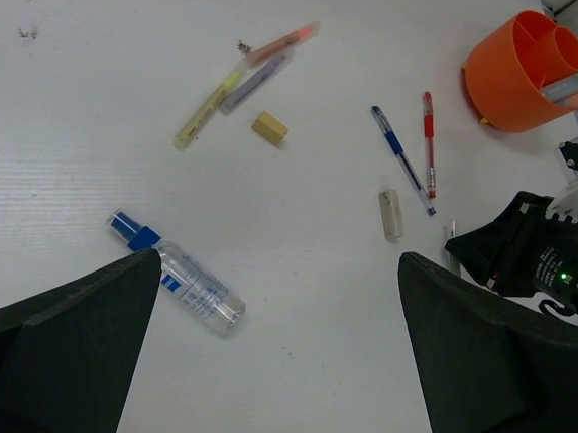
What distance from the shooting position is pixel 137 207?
0.336 meters

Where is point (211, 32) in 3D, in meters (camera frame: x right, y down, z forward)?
(-0.081, -0.192, 0.409)

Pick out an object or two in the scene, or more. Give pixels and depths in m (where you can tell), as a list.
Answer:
- blue pen (401, 158): 0.475 m
- red pen (430, 141): 0.503 m
- blue-capped clear tube (180, 276)
- beige stub (390, 213): 0.432 m

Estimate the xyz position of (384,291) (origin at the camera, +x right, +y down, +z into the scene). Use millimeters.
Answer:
(102, 79, 420)

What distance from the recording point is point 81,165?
1.066ft

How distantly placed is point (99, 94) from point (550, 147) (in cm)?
64.9

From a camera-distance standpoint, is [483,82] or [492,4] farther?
[492,4]

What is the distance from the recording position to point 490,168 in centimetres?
54.6

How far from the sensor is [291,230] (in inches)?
15.41

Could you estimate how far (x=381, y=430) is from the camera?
37.9 cm

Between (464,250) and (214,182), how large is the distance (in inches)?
10.93

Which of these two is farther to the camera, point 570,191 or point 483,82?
point 483,82

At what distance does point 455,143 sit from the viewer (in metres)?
0.527

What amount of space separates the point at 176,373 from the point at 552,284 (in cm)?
32.4

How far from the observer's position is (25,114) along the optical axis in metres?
0.317

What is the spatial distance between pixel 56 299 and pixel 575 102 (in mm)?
604

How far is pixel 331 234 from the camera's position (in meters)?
0.410
